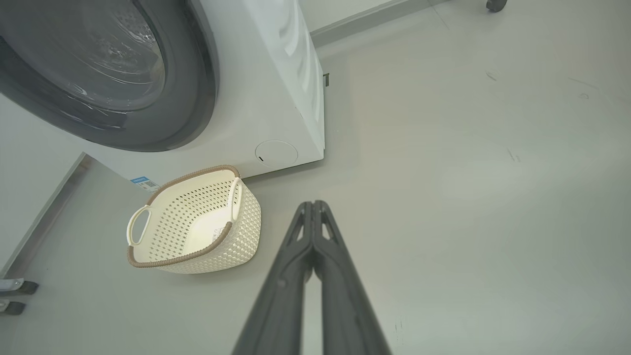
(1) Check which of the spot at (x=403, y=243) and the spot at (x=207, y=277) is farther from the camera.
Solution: spot at (x=207, y=277)
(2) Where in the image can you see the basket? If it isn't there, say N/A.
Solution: (x=197, y=254)
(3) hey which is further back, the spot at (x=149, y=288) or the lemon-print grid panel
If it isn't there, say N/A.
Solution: N/A
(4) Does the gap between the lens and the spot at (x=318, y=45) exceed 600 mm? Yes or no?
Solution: Yes.
